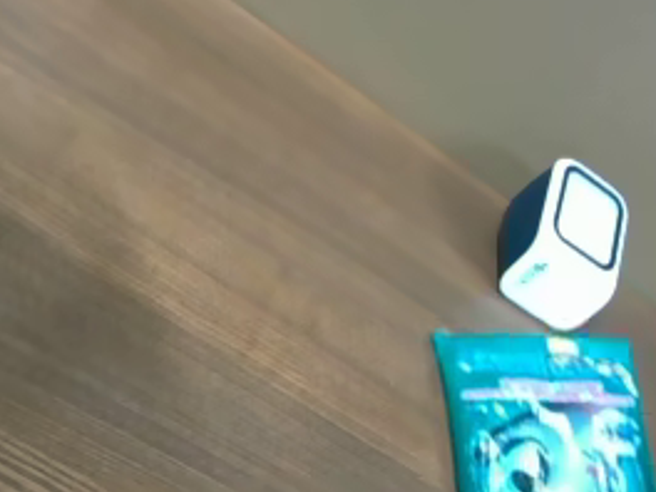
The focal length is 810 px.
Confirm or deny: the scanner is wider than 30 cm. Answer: No.
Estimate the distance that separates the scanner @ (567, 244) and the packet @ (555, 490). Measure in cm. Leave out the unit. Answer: 22.3
